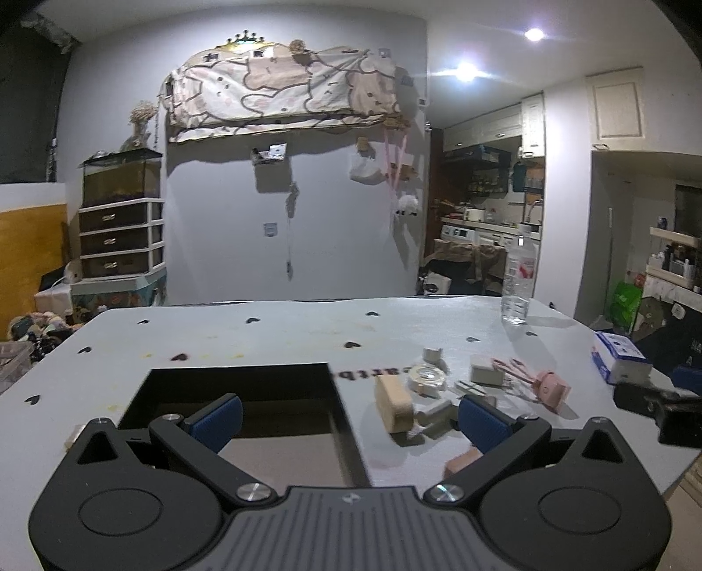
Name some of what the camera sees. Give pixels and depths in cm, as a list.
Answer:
- black box (236,383): 32.5 cm
- rounded wood block (393,402): 32.5 cm

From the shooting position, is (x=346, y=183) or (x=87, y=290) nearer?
(x=87, y=290)

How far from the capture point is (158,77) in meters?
0.925

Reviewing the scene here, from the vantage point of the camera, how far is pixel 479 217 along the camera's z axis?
278.1cm

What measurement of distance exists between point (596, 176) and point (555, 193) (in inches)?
13.82

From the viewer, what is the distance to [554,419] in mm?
343

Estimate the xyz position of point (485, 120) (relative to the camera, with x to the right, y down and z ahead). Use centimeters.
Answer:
(122.3, -181.7, 238.7)

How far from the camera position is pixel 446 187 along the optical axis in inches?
133.85

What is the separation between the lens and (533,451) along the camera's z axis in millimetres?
71

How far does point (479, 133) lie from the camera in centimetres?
253.3

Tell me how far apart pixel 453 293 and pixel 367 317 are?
83.4 cm

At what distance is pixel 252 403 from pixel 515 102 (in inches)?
108.10

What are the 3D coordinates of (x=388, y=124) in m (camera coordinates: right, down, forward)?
(0.158, -0.804, 1.168)

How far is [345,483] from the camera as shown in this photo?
10.26 inches

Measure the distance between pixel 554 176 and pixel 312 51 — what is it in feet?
5.357

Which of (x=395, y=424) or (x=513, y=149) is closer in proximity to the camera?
(x=395, y=424)

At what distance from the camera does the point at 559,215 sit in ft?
5.540

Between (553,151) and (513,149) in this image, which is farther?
(513,149)
